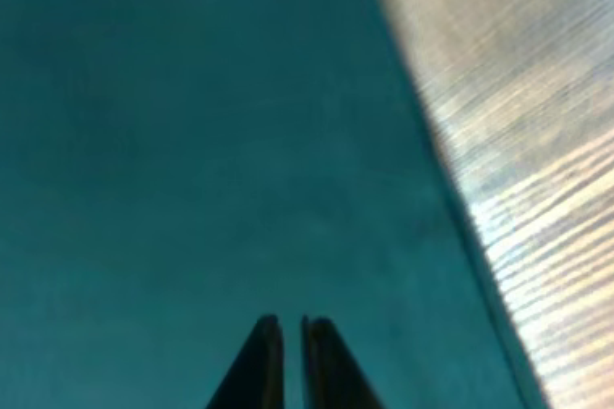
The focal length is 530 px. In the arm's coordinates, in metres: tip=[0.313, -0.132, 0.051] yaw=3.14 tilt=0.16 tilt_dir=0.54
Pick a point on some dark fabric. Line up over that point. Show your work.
Dark fabric: at (117, 165)
Going straight down, the gripper lands at: (334, 166)
Error right in the picture ≈ -0.067 m
Error up in the picture ≈ -0.006 m
Picture right, in the arm's axes = (cos(yaw), sin(yaw)) = (cos(3.14), sin(3.14)) = (-1.000, 0.002)
Picture up, in the arm's axes = (-sin(yaw), cos(yaw)) = (-0.002, -1.000)
Move = error right · picture right + error up · picture up = -0.067 · (-1.000, 0.002) + (-0.006) · (-0.002, -1.000) = (0.067, 0.006) m
Goal = tip + move = (0.313, -0.132) + (0.067, 0.006) = (0.380, -0.126) m
Length of the move = √(0.067² + 0.006²) = 0.067 m
Lined up to begin with (within 0.02 m)? 0.067 ≥ 0.02, so no
